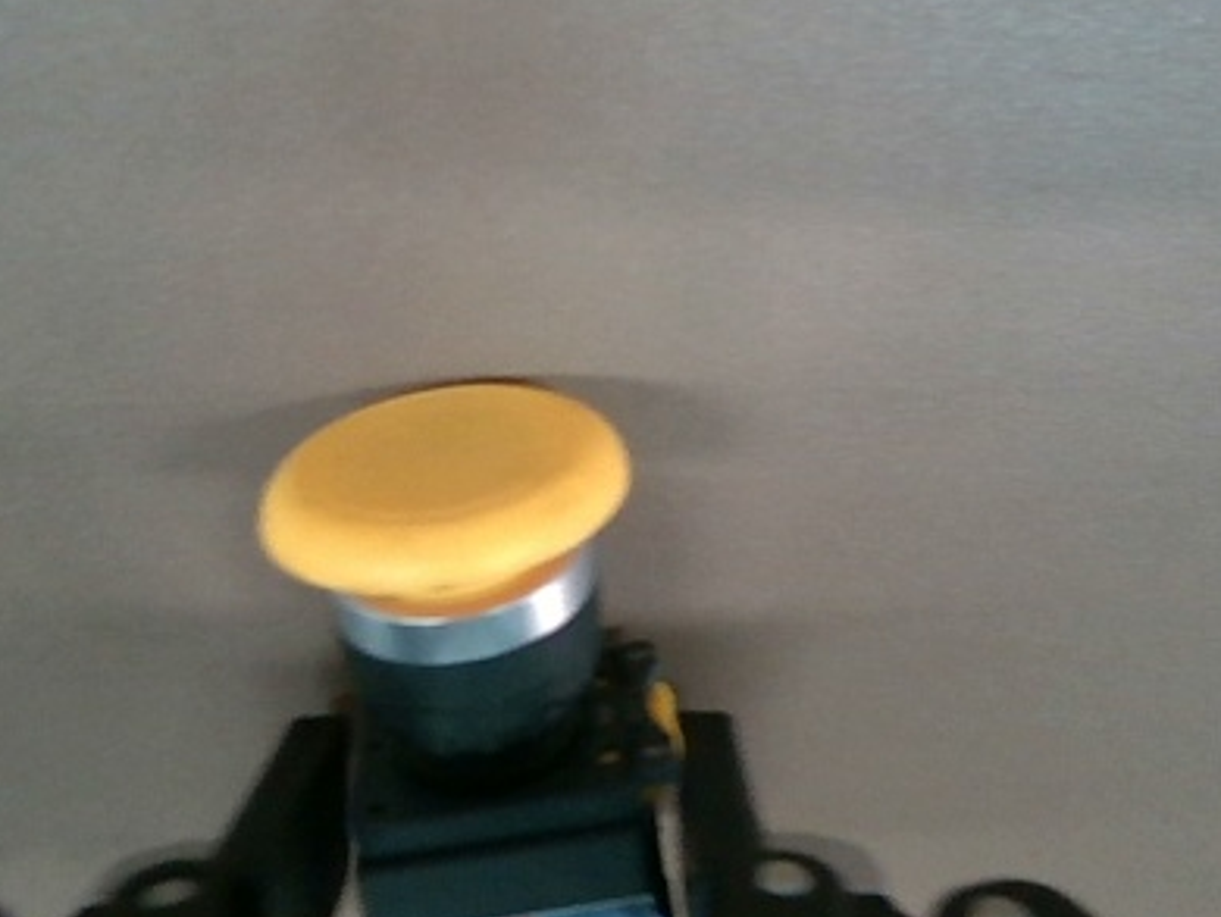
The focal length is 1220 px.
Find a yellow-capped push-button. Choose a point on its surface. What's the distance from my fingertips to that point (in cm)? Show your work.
Where the fingertips would meet: at (512, 782), depth ≈ 16.4 cm
Yellow-capped push-button: at (430, 505), depth ≈ 12.6 cm
Forward = object depth - fingertip depth = 12.6 - 16.4 = -3.8 cm
Right of the fingertips ≈ -0.6 cm
Down from the fingertips ≈ -4.3 cm
Distance = √(forward² + right² + down²) = √((-3.8)² + (-0.6)² + (-4.3)²) = 5.8 cm
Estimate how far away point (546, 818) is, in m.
0.135
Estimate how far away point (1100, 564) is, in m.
0.160
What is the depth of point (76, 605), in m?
0.150
